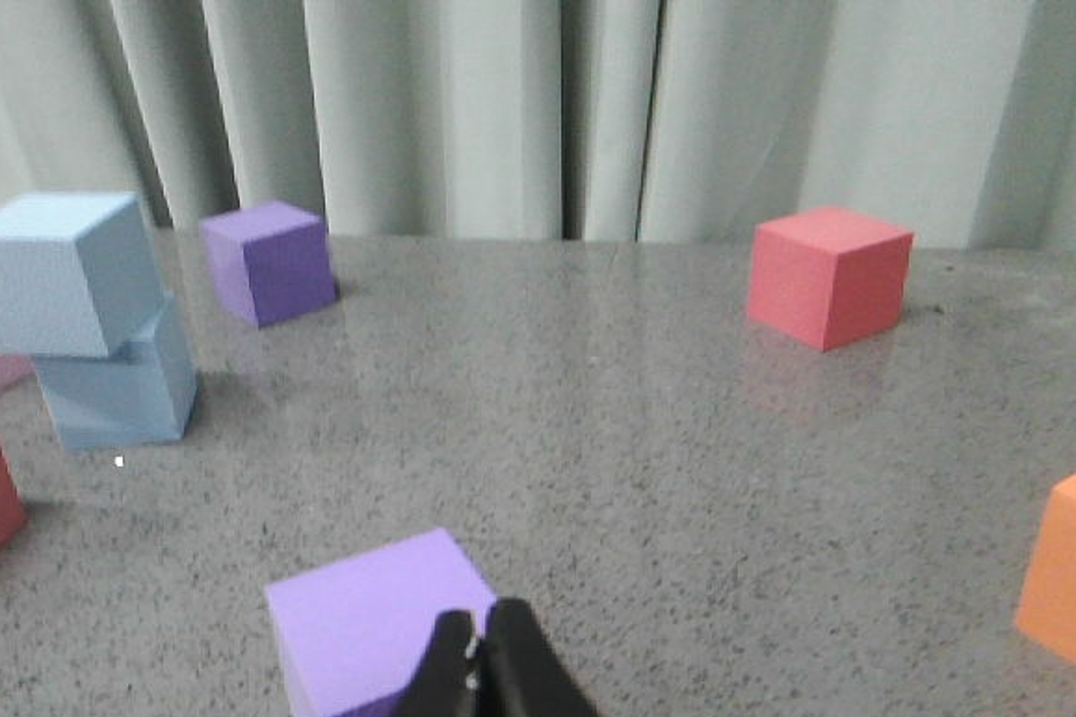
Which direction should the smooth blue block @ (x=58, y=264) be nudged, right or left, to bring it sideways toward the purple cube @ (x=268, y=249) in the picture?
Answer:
Right.
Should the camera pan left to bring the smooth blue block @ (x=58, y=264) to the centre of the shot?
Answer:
Yes.
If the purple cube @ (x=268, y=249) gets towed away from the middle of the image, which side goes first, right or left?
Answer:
Left.
